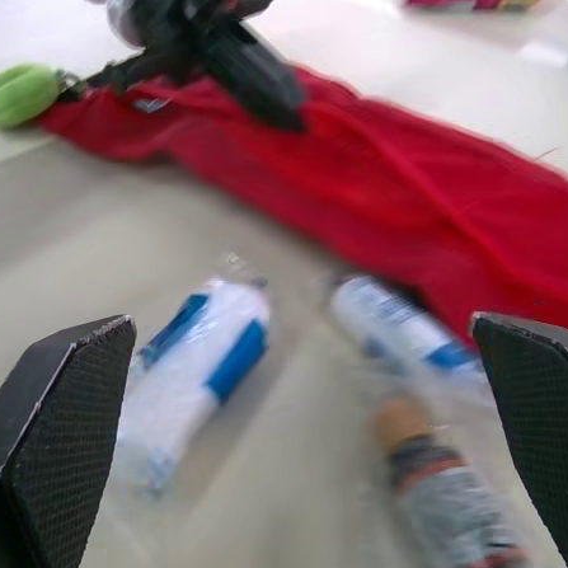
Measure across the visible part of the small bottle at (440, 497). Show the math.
Actual size ≈ 2.7 cm
Endpoints: (407, 517), (477, 476)
Apparent size = √((477 - 407)² + (517 - 476)²) = 81 px
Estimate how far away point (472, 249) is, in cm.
23.7
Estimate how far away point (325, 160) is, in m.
0.270
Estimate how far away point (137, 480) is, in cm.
17.9
